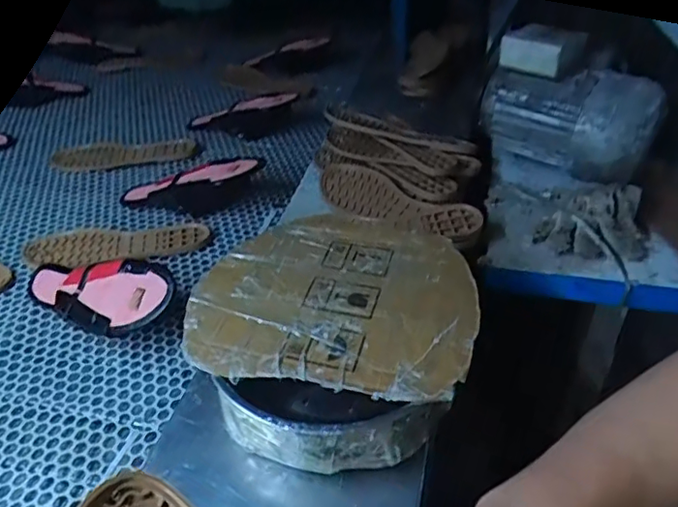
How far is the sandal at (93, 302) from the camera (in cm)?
63.7
